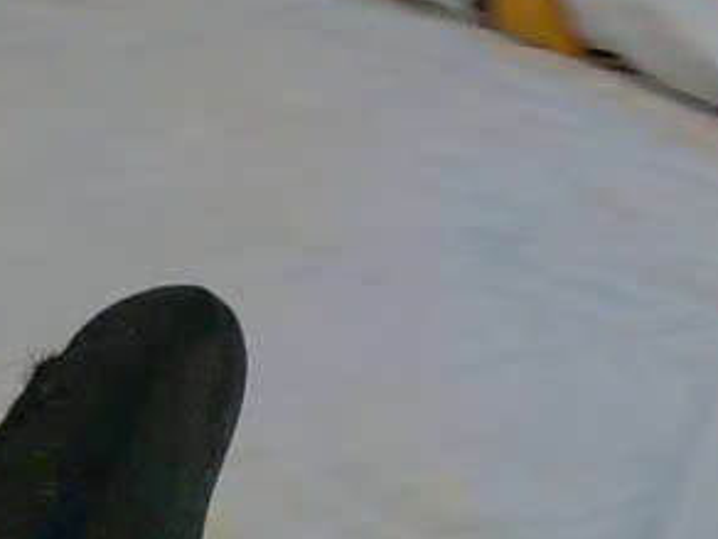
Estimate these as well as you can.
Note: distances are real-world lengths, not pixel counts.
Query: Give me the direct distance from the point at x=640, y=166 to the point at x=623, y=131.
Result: 2.7 centimetres
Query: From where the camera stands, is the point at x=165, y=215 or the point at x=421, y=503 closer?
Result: the point at x=421, y=503
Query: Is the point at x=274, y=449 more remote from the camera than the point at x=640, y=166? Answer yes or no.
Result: no
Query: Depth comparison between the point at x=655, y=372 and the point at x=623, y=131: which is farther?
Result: the point at x=623, y=131
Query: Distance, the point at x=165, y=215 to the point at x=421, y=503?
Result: 18.9 centimetres
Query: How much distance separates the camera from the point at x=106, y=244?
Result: 43.2 centimetres
